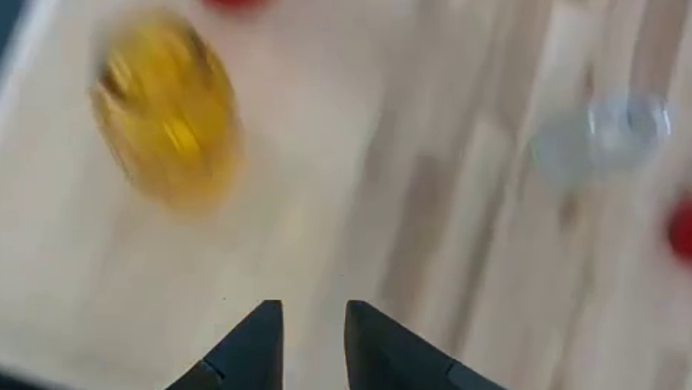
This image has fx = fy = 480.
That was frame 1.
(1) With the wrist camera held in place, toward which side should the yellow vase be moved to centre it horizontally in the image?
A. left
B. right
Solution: B
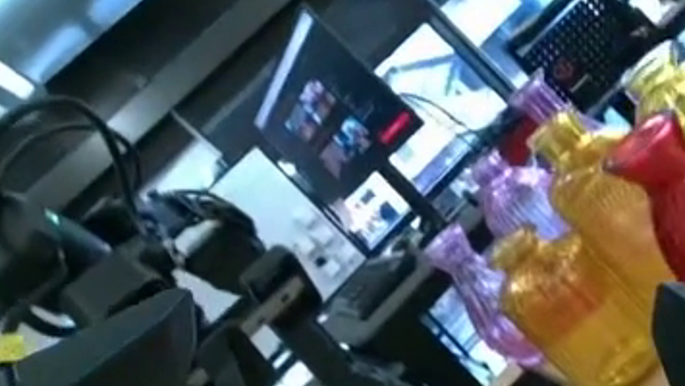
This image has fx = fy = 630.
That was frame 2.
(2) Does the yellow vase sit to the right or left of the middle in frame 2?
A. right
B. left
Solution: A
